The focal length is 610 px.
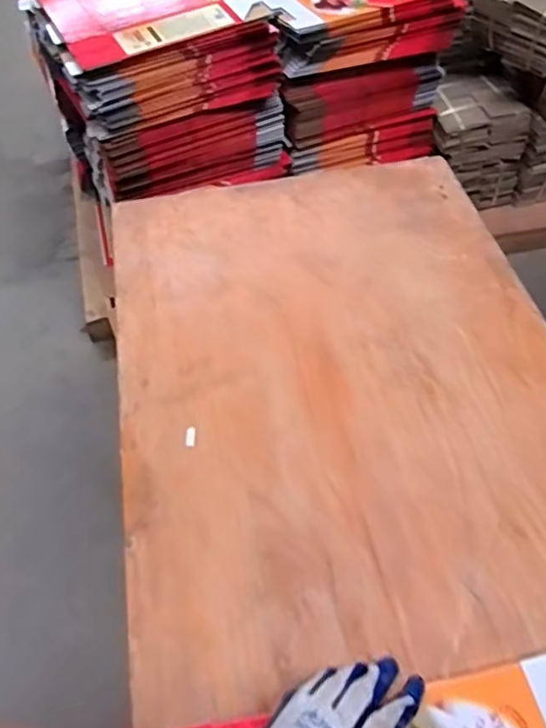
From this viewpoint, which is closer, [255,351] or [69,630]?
[255,351]

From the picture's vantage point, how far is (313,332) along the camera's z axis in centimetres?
87.8

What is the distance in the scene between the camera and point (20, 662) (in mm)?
1519

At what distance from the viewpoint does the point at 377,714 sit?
58.1 cm

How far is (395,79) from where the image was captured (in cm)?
140.9

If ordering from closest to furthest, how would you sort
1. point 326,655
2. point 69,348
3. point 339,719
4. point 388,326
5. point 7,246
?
point 339,719 → point 326,655 → point 388,326 → point 69,348 → point 7,246

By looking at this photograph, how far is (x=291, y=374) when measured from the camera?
33.48 inches

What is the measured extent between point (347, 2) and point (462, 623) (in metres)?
1.217

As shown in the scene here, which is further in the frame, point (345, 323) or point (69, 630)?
point (69, 630)

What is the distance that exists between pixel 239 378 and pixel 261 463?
4.44 inches

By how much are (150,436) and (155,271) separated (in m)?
0.259

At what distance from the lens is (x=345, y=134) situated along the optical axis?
151.3cm

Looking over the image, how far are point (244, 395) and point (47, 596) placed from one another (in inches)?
38.81

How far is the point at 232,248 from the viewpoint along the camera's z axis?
0.953 m

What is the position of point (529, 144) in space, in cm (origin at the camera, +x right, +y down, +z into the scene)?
(73.7, -62.8, 165.7)

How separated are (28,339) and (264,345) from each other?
44.36 inches

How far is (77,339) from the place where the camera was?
1756 millimetres

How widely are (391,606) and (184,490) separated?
25.0 cm

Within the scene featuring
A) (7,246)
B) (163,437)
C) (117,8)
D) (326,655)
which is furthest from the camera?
(7,246)

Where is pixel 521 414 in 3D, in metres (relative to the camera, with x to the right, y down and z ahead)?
(0.314, 0.053, 0.823)

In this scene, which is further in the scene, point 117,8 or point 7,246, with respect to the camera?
point 7,246

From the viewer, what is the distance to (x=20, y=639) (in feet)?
5.026

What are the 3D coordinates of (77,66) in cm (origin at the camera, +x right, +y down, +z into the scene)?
(-37.3, -56.1, 105.5)
